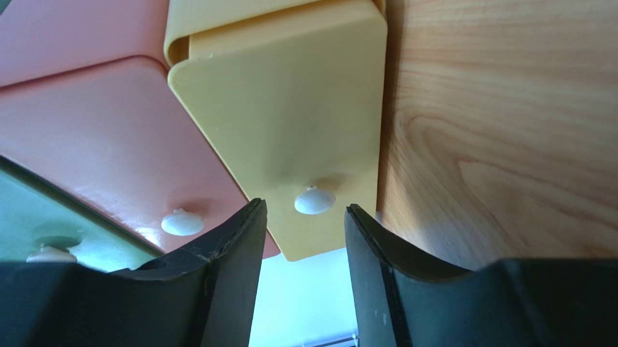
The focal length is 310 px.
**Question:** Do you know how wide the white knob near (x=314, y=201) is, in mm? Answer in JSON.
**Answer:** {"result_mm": 18}

